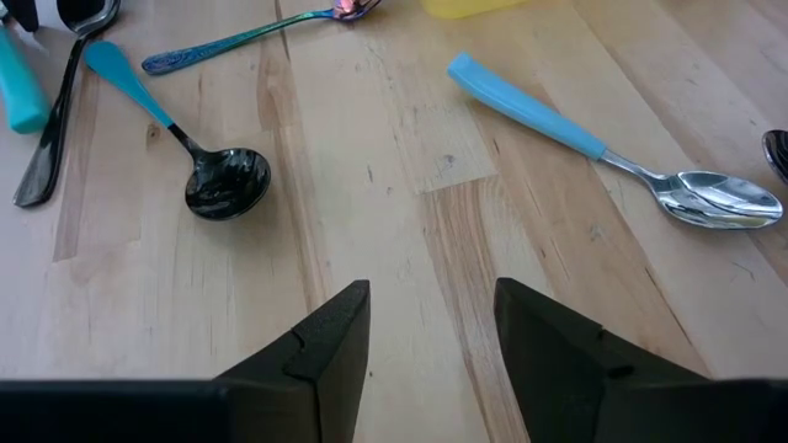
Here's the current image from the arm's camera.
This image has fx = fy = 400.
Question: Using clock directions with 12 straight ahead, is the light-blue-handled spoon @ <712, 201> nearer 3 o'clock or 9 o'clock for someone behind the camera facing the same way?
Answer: 3 o'clock

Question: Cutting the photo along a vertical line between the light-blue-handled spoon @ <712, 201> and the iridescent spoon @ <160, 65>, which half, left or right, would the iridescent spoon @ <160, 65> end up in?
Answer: Left

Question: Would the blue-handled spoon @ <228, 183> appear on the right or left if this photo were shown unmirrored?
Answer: Left

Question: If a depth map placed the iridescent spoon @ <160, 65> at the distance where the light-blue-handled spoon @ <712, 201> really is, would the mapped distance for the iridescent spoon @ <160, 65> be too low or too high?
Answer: Too low

